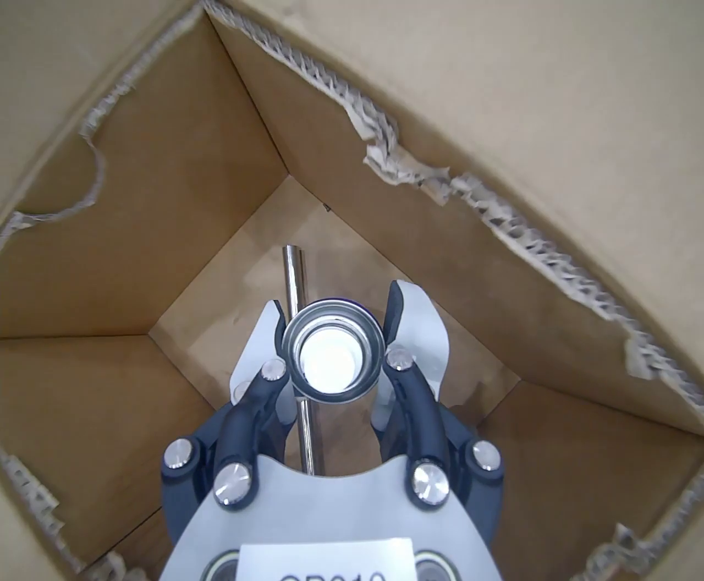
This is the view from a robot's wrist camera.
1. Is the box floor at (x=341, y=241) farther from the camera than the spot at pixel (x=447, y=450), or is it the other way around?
The box floor at (x=341, y=241) is further.
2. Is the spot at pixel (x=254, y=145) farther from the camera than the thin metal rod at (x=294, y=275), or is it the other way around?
The thin metal rod at (x=294, y=275) is further.
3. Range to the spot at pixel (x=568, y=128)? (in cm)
About 8 cm.
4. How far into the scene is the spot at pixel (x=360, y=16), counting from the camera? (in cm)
Somewhere near 9 cm.
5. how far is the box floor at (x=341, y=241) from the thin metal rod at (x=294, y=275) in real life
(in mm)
The distance is about 55 mm.
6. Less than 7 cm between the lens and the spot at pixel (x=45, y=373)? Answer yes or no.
No
